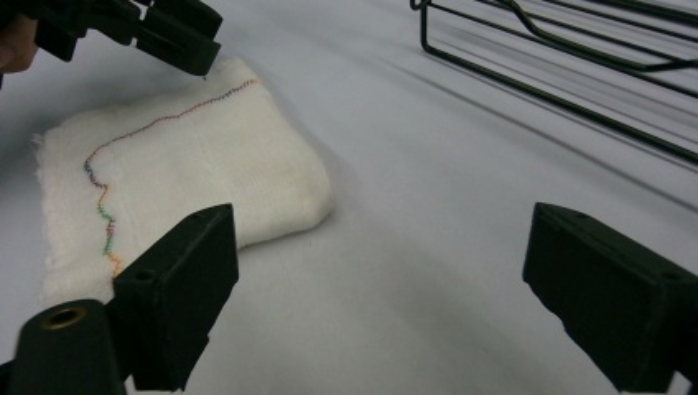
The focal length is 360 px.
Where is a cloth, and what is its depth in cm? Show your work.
Location: (147, 160)
Edges: (47, 223), (297, 134)
Size in pixels = sqrt((297 - 47)**2 + (223 - 134)**2) = 265 px
Real size ~ 15.1 cm
Distance = focal length * real size / size in pixels = 360 * 15.1 / 265 = 20.5 cm
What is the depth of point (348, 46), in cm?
25.8
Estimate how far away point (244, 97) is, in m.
0.23
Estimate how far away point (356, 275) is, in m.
0.16
